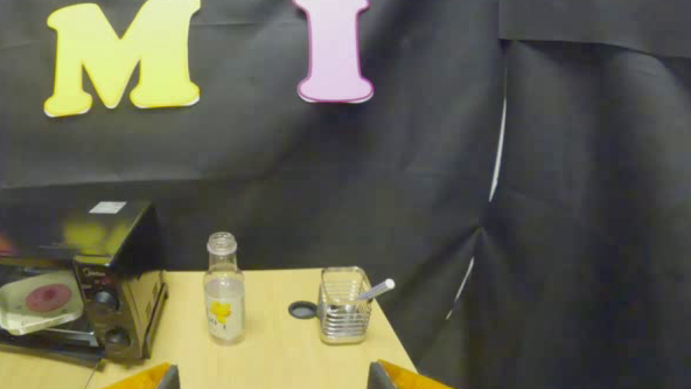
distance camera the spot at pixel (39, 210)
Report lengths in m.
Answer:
approx. 0.467m
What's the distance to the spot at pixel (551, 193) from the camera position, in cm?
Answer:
approx. 69.0cm
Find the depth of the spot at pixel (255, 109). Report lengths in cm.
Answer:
approx. 72.2cm
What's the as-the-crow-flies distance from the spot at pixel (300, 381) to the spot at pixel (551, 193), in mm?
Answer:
approx. 618mm
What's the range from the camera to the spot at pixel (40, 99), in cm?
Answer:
approx. 57.2cm
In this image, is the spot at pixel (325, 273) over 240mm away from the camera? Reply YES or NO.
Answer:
YES
